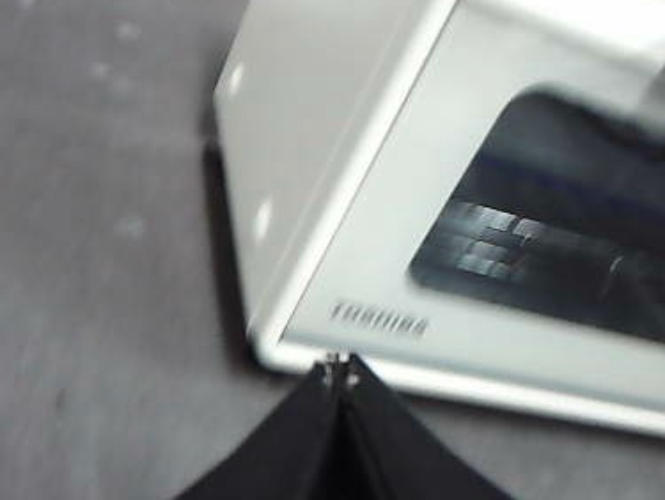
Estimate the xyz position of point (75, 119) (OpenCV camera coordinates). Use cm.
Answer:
(-13.7, -7.0, 42.9)

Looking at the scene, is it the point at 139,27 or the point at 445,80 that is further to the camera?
the point at 139,27

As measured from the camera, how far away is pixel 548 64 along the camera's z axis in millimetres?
248

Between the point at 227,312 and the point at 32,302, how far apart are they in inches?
3.29

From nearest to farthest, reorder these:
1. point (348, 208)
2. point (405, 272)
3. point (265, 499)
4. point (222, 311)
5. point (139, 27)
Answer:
point (265, 499), point (348, 208), point (405, 272), point (222, 311), point (139, 27)

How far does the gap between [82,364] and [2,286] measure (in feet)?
0.15

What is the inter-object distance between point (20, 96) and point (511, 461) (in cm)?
30.6

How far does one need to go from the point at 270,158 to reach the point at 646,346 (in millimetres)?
182

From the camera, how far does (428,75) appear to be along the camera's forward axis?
0.24 metres

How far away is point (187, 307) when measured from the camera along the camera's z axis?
1.152 ft

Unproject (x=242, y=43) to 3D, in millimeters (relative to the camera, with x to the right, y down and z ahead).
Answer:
(-49, -112, 433)

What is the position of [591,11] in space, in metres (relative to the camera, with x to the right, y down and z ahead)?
(0.075, -0.069, 0.230)

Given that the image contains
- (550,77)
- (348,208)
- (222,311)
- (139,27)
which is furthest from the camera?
(139,27)

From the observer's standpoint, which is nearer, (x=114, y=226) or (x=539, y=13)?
(x=539, y=13)

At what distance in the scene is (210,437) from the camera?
30.2 cm

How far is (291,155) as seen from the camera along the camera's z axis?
1.054ft

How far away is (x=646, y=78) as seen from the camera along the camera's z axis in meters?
0.26

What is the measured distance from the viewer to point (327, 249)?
0.943 ft

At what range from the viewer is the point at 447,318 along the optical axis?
318 mm

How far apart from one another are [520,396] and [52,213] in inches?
8.73

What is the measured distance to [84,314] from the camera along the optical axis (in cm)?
32.1

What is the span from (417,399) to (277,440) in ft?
0.92

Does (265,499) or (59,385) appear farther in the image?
(59,385)
